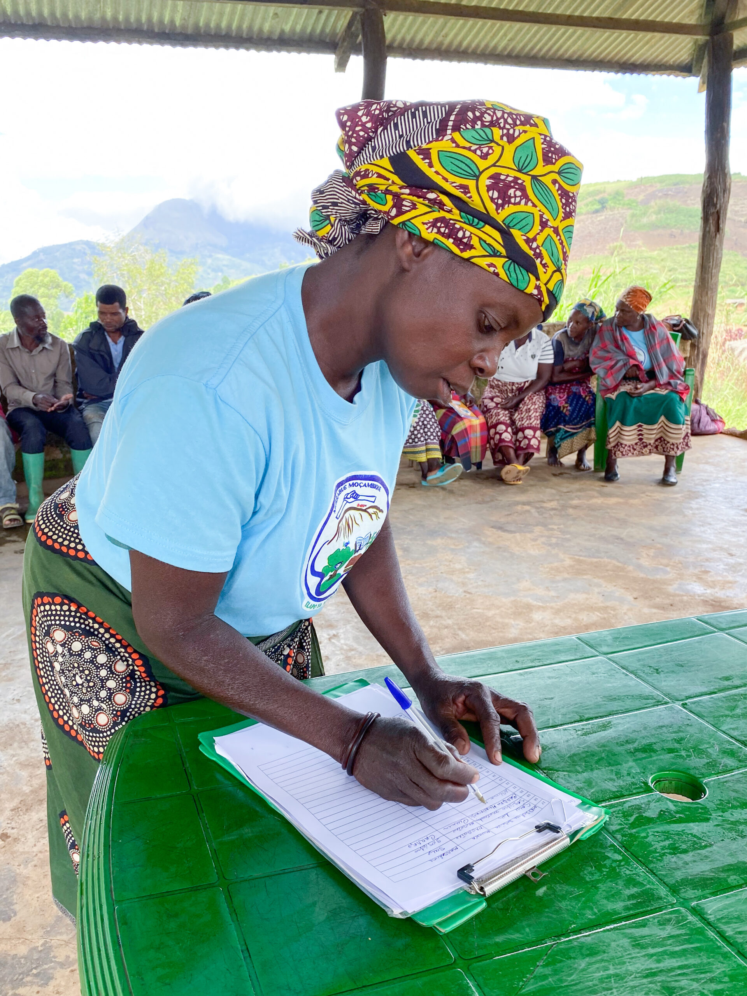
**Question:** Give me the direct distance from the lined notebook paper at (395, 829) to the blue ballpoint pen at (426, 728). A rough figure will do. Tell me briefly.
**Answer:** Around 10 cm.

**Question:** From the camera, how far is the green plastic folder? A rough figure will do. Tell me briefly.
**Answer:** Roughly 78 cm.

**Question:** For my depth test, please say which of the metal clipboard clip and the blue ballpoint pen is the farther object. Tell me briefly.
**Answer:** The blue ballpoint pen is more distant.

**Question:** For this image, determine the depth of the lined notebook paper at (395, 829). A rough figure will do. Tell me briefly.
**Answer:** It's 87 cm away.

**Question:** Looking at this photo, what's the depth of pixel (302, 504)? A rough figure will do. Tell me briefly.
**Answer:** Pixel (302, 504) sits about 95 cm away.

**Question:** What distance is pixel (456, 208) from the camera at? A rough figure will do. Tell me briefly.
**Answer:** 88 cm from the camera.

